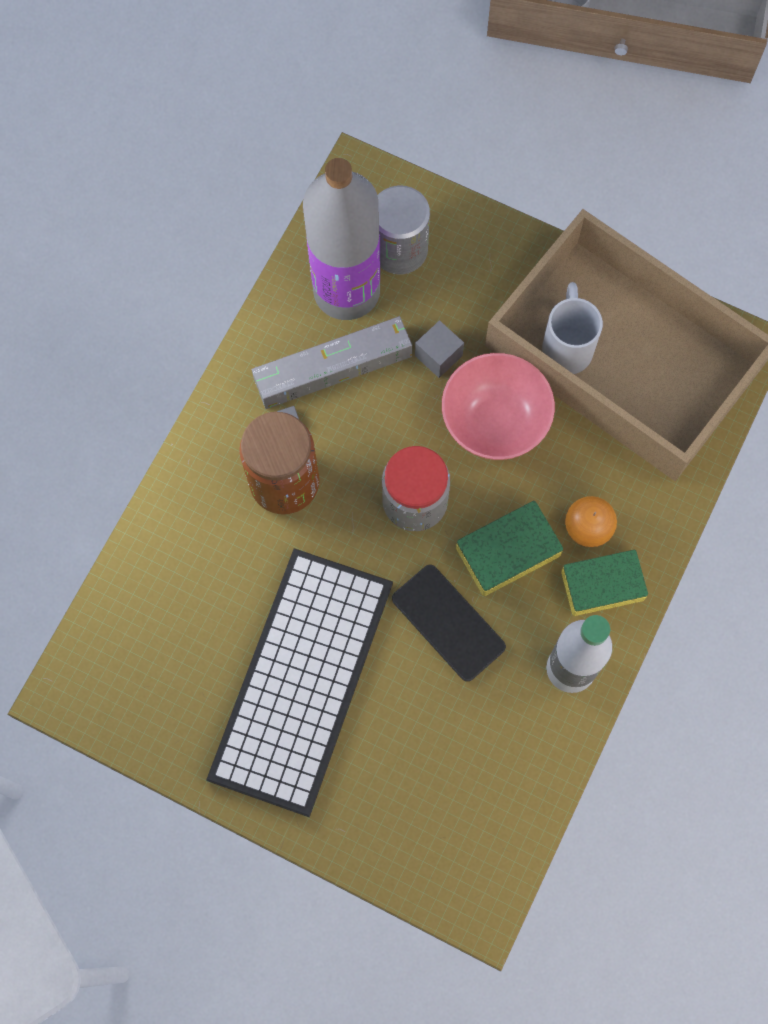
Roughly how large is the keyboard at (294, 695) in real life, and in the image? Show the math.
True size: about 29.9 cm
Edge pixels: (258, 798), (341, 564)
Apparent size = sqrt((341 - 258)^2 + (798 - 564)^2) = 248 px
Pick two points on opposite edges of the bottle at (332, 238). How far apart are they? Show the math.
True size: about 8.4 cm
Edge pixels: (307, 239), (378, 238)
Apparent size = sqrt((378 - 307)^2 + (239 - 238)^2) = 71 px
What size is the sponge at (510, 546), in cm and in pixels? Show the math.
True size: about 11.5 cm
Edge pixels: (468, 569), (550, 526)
Apparent size = sqrt((550 - 468)^2 + (569 - 526)^2) = 93 px
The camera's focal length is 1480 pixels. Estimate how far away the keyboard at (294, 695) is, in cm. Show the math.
Depth = focal length * true size / apparent size = 1480 * 29.9 / 248 = 178.4 cm
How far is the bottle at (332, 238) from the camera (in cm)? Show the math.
Depth = focal length * true size / apparent size = 1480 * 8.4 / 71 = 175.1 cm
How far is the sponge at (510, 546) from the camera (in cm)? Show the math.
Depth = focal length * true size / apparent size = 1480 * 11.5 / 93 = 183.0 cm
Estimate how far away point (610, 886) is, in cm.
265.1
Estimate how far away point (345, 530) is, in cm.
185.4
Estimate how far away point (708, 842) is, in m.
2.672
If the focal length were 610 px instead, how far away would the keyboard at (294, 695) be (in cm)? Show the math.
Depth = focal length * true size / apparent size = 610 * 29.9 / 248 = 73.5 cm
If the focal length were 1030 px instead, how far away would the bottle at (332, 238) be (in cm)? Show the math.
Depth = focal length * true size / apparent size = 1030 * 8.4 / 71 = 121.9 cm
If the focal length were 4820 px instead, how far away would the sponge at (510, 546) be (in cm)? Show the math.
Depth = focal length * true size / apparent size = 4820 * 11.5 / 93 = 596.0 cm
